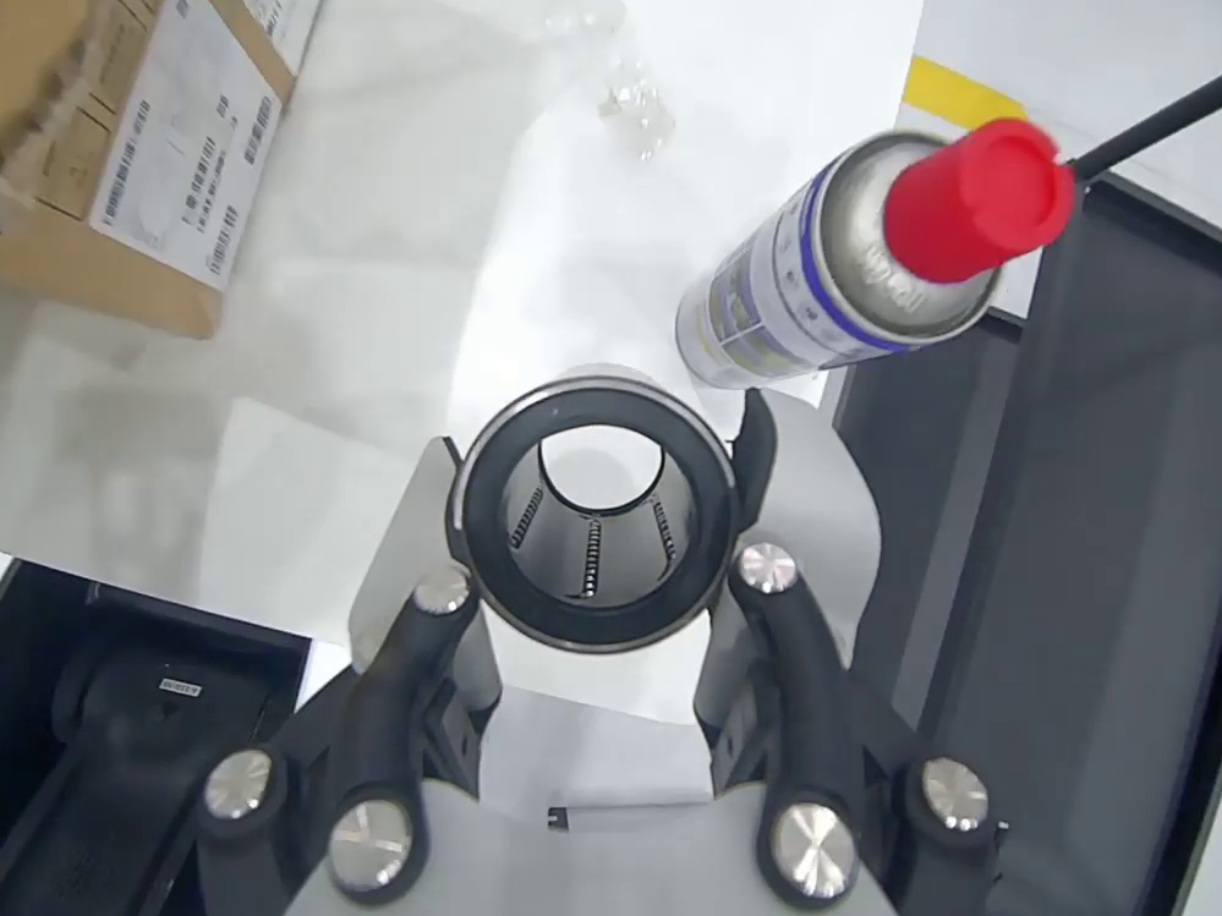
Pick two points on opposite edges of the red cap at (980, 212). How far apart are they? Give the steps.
Real span ≈ 3.1 cm
Edges: (947, 145), (1006, 263)
Apparent span = √((1006 - 947)² + (263 - 145)²) = 132 px
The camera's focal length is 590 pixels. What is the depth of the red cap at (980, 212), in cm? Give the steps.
Distance from the camera = focal length · real span / apparent span = 590 · 3.1 / 132 = 13.9 cm
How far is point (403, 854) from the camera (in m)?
0.06
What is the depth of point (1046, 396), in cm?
56.7
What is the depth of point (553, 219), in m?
0.31
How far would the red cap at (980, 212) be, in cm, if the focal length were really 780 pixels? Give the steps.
Distance from the camera = focal length · real span / apparent span = 780 · 3.1 / 132 = 18.3 cm
